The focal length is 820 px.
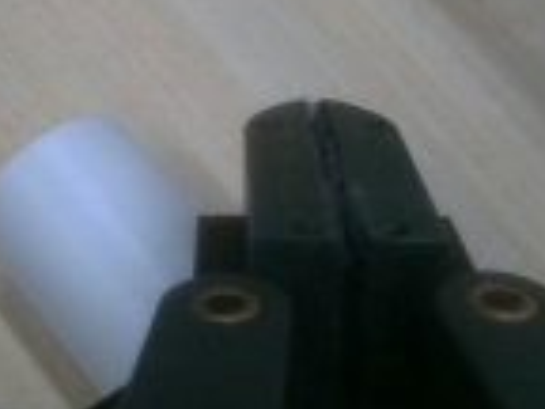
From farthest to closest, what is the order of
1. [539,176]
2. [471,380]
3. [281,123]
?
[539,176] → [281,123] → [471,380]

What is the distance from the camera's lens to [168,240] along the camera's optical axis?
10.5cm

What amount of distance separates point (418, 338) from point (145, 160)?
4.8 cm

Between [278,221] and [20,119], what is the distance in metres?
0.070

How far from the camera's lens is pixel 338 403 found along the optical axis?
3.22 inches

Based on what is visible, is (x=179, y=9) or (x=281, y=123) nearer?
(x=281, y=123)

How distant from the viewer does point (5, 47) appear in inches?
5.44

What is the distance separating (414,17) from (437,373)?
0.088m

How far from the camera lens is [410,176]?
8.8 centimetres

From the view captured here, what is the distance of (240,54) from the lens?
142 millimetres

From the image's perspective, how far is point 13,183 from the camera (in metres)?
0.106

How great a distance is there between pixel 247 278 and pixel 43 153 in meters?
0.042

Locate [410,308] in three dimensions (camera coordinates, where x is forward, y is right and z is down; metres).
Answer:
(0.079, 0.013, 0.010)

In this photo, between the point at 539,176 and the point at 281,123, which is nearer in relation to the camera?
the point at 281,123

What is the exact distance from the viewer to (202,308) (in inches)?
2.86

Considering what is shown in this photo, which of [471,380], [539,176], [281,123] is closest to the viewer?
[471,380]

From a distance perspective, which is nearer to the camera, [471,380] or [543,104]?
[471,380]

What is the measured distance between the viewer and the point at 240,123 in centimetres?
13.7

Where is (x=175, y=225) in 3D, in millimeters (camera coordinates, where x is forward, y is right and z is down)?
(107, -13, 3)

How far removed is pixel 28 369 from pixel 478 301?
7.4 cm

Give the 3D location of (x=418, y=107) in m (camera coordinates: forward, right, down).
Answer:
(0.141, 0.025, -0.017)

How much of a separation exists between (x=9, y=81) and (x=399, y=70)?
0.067 meters

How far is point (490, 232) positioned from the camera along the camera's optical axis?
135mm
